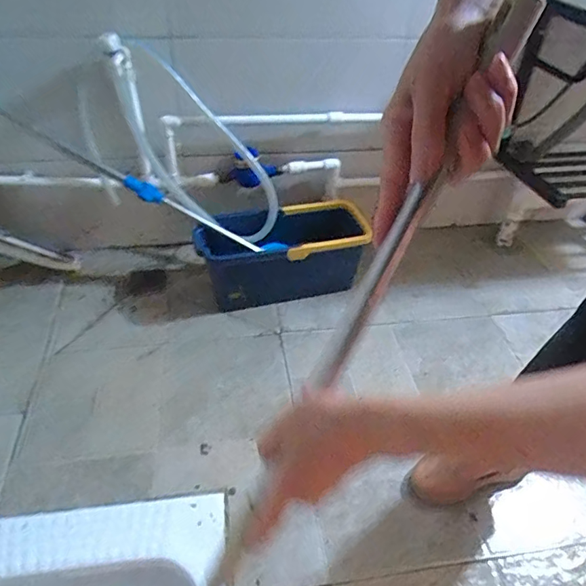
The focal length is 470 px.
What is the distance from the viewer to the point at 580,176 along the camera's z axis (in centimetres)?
133.6

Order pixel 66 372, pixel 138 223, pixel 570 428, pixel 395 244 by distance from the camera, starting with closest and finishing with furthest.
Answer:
pixel 570 428, pixel 395 244, pixel 66 372, pixel 138 223

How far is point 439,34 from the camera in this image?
30.9cm

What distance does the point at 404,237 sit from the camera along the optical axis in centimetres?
33.9

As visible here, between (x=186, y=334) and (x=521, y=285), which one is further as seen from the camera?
(x=521, y=285)

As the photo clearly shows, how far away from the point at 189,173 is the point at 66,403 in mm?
670

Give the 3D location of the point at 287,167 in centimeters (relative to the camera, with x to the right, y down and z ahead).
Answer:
(-1.4, -34.9, 131.5)

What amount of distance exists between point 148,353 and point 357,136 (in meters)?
0.81

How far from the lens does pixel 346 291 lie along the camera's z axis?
132.9cm

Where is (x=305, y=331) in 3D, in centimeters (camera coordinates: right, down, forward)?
(3.3, 10.3, 123.8)

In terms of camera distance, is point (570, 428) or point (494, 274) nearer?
point (570, 428)

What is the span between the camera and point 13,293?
4.068 feet

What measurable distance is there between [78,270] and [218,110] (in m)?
0.60

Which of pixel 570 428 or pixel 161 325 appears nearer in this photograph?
pixel 570 428

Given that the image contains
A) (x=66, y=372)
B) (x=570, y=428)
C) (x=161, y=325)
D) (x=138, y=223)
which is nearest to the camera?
(x=570, y=428)

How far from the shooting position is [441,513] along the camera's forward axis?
0.89 metres

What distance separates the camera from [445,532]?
865 mm

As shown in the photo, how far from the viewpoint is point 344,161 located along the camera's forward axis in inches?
53.37

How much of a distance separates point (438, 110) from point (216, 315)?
1.00m

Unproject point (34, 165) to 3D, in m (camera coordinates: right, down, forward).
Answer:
(-0.641, -0.315, 1.166)

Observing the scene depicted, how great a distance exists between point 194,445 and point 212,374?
186 mm

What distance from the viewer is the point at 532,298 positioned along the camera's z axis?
136.1 cm

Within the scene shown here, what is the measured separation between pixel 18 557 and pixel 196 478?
0.32 metres
